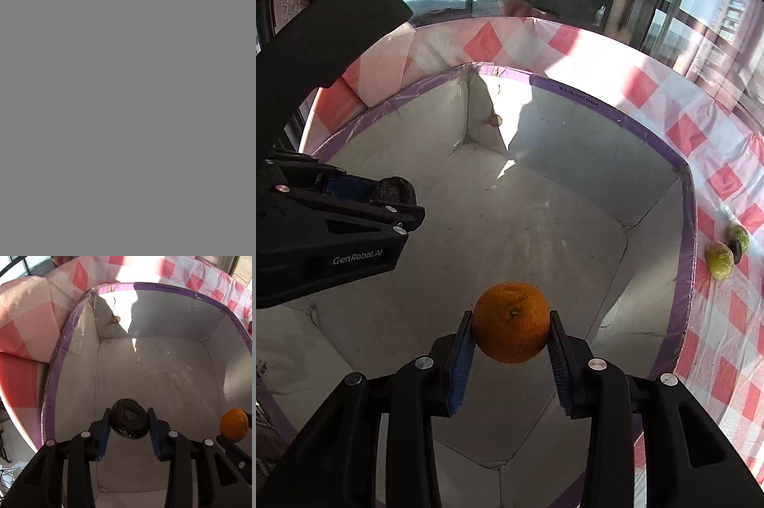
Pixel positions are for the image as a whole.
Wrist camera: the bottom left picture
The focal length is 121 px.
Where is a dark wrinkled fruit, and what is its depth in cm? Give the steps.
Location: (129, 421)
Edges: (116, 433), (142, 407)
Size in the image = √((142 − 116)² + (433 − 407)²) = 37 px
True size ≈ 3.4 cm
Distance = focal length × true size / size in the image = 121 × 3.4 / 37 = 11.1 cm
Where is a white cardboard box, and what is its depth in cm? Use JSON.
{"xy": [170, 374], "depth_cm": 21.1}
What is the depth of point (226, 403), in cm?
17.8
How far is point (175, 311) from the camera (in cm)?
17.4
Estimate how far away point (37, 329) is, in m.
0.06
